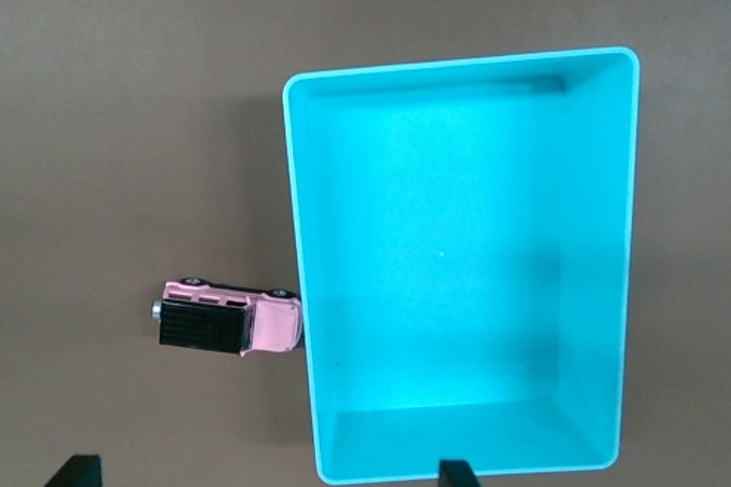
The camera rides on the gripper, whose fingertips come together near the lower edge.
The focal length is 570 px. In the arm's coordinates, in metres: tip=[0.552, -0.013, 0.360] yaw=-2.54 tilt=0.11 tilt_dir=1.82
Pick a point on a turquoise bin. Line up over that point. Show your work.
Turquoise bin: pixel (307, 274)
Spot straight below the gripper: (309, 256)
Error right in the picture ≈ -0.002 m
Error up in the picture ≈ -0.012 m
Picture right, in the arm's axes = (cos(yaw), sin(yaw)) = (cos(-2.54), sin(-2.54)) = (-0.824, -0.566)
Picture up, in the arm's axes = (-sin(yaw), cos(yaw)) = (0.566, -0.824)
Move = error right · picture right + error up · picture up = -0.002 · (-0.824, -0.566) + (-0.012) · (0.566, -0.824) = (-0.005, 0.011) m
New position = tip + move = (0.552, -0.013) + (-0.005, 0.011) = (0.547, -0.002) m
Distance to move = √((-0.005)² + 0.011²) = 0.012 m
Lined up before the move (within 0.02 m)? 0.012 < 0.02, so yes
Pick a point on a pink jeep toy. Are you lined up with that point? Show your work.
Pink jeep toy: pixel (228, 321)
Spot straight below the gripper: (309, 256)
Error right in the picture ≈ -0.072 m
Error up in the picture ≈ -0.064 m
Picture right, in the arm's axes = (cos(yaw), sin(yaw)) = (cos(-2.54), sin(-2.54)) = (-0.824, -0.566)
Picture up, in the arm's axes = (-sin(yaw), cos(yaw)) = (0.566, -0.824)
Move = error right · picture right + error up · picture up = -0.072 · (-0.824, -0.566) + (-0.064) · (0.566, -0.824) = (0.023, 0.093) m
New position = tip + move = (0.552, -0.013) + (0.023, 0.093) = (0.575, 0.080) m
Distance to move = √(0.023² + 0.093²) = 0.096 m
Lined up (within 0.02 m)? 0.096 ≥ 0.02, so no
